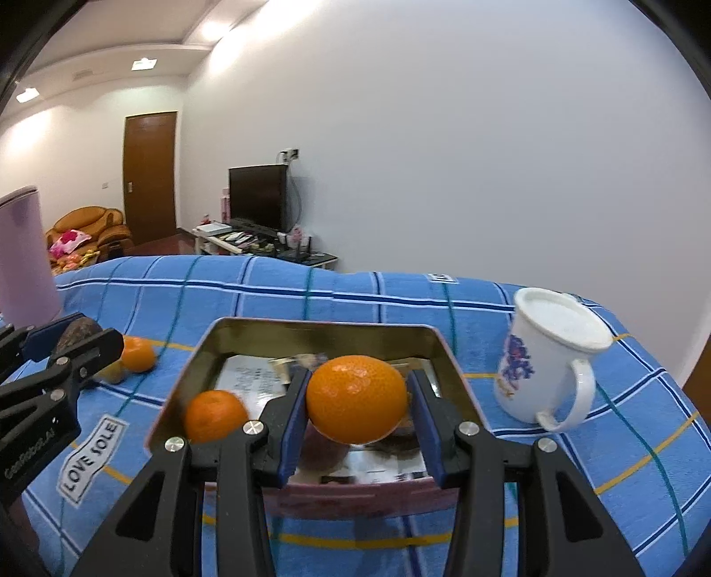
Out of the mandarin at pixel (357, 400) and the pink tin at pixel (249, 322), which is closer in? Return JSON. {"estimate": "mandarin"}
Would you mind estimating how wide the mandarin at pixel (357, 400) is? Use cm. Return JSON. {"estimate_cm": 4}
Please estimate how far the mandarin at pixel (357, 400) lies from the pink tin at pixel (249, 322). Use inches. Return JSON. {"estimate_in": 7}
